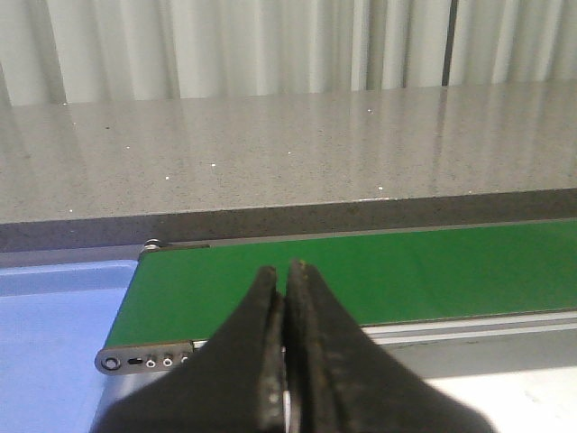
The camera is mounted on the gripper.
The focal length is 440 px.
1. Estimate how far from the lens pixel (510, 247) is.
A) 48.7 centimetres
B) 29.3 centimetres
A
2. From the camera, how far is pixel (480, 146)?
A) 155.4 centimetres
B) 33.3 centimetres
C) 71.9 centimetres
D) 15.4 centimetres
C
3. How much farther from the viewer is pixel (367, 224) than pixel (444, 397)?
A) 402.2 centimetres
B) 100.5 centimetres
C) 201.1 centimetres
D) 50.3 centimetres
D
